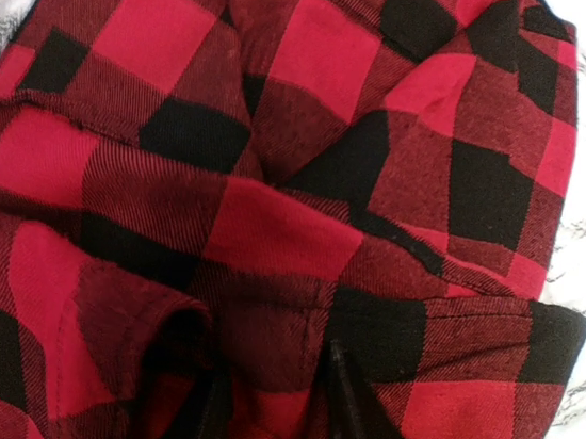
Question: How much more forward travel do the fingers need to be level with the cloth located at (256, 150)?
A) 0.166 m
B) 0.096 m
C) 0.288 m
D) 0.055 m
Answer: D) 0.055 m

Question: In the wrist cam view, is the cloth located at (256, 150) up or down from where the gripper points, and by how much?
A) 0.045 m up
B) 0.045 m down
Answer: A) 0.045 m up

